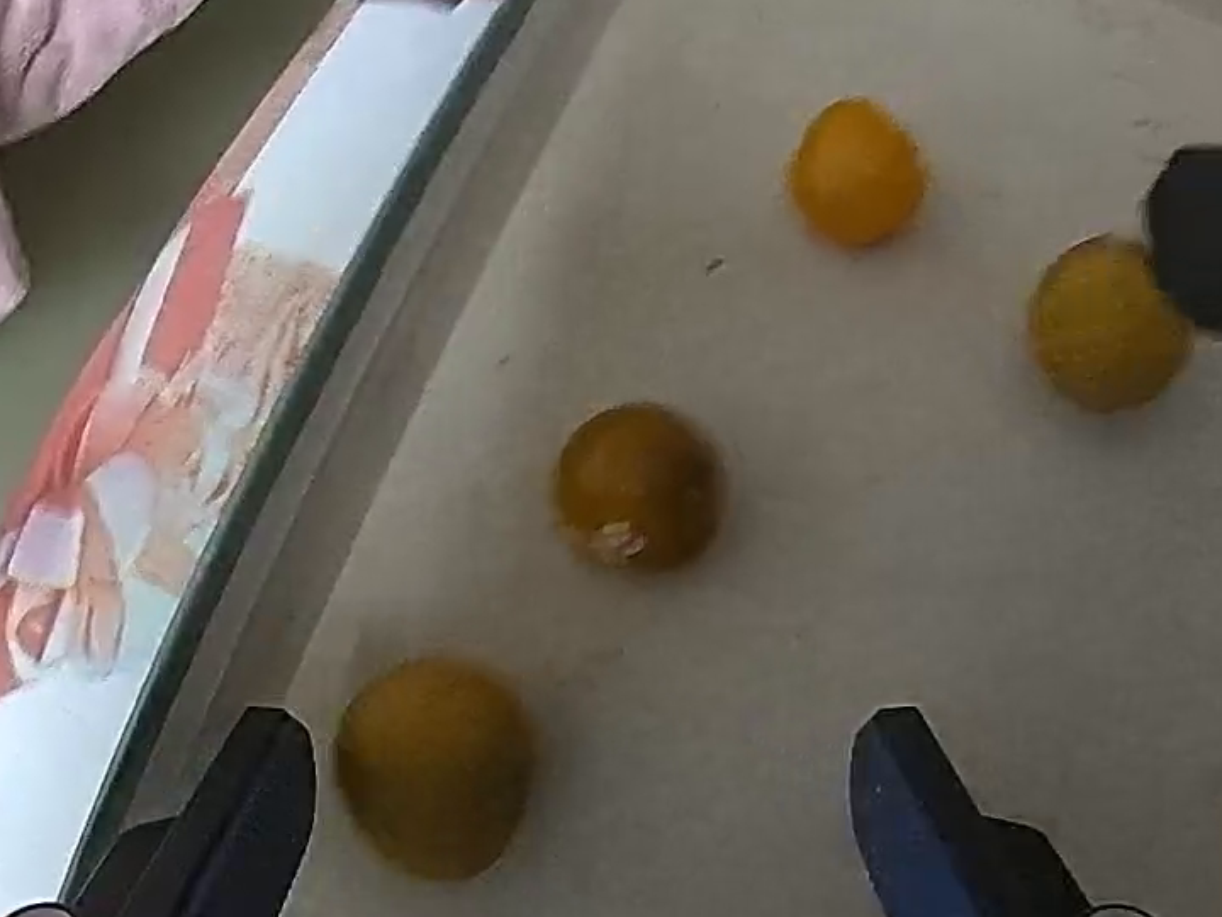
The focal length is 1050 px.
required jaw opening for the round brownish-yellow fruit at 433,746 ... 25 mm
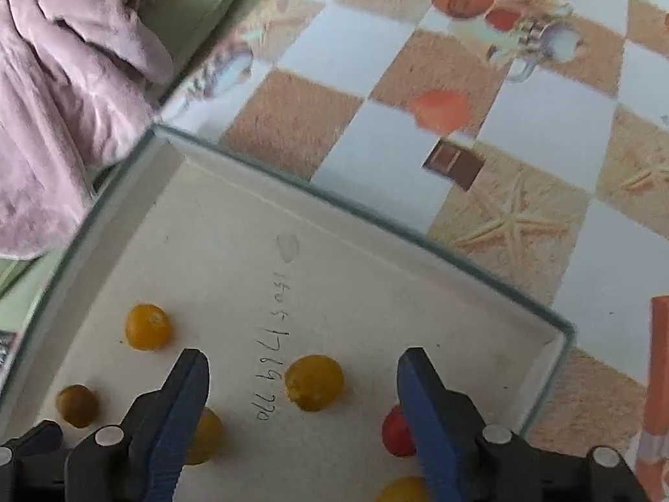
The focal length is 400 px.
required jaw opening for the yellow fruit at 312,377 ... 22 mm
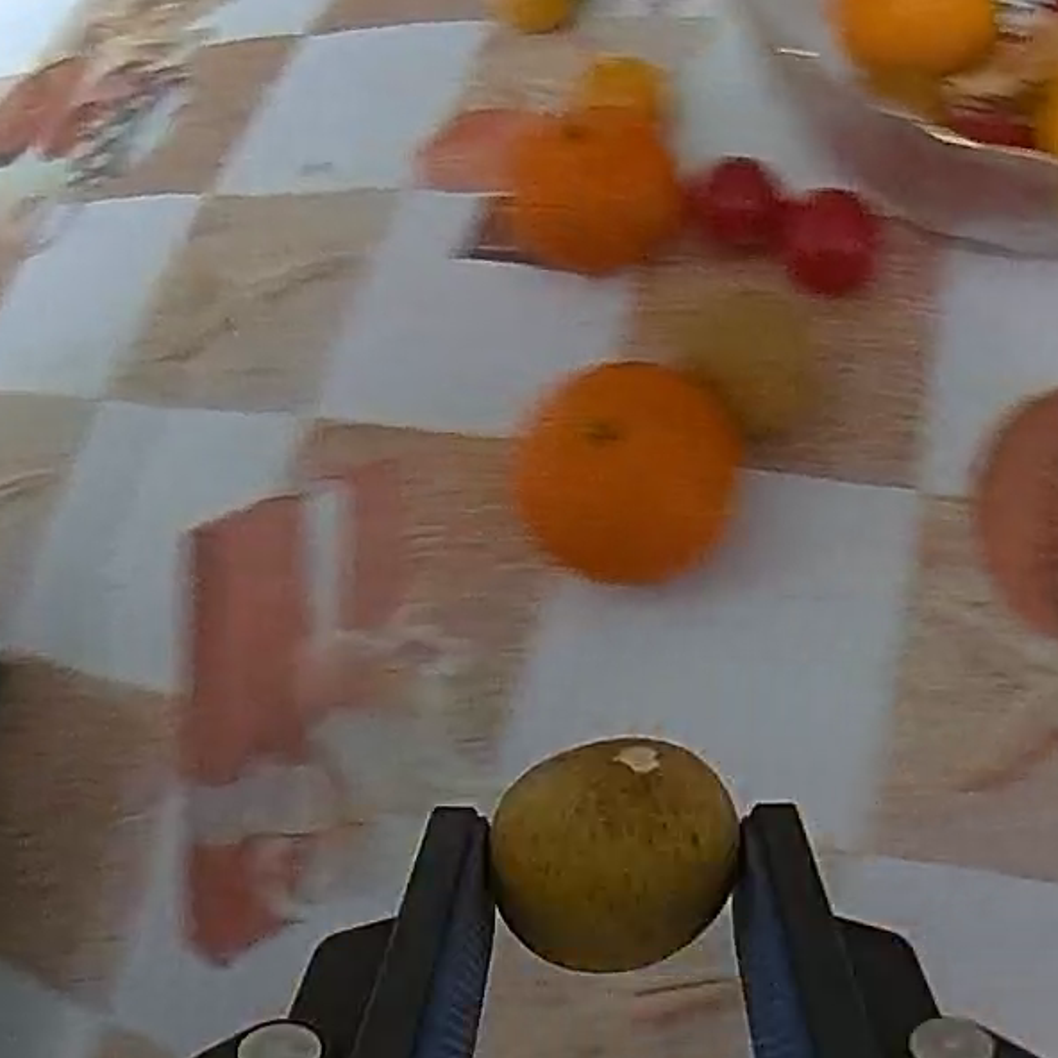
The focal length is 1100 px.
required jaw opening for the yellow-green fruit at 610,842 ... 25 mm
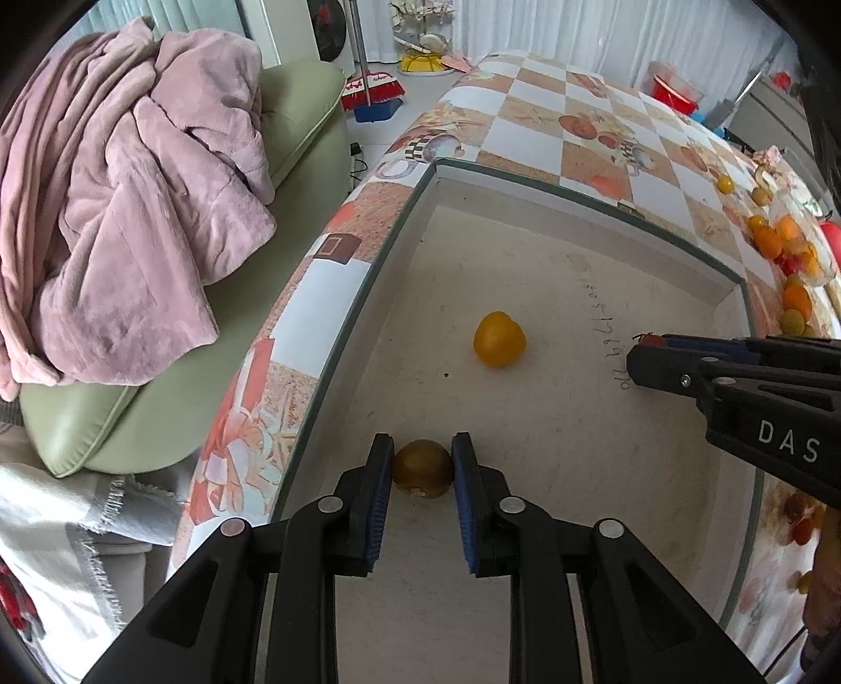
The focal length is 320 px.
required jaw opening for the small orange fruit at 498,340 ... 21 mm
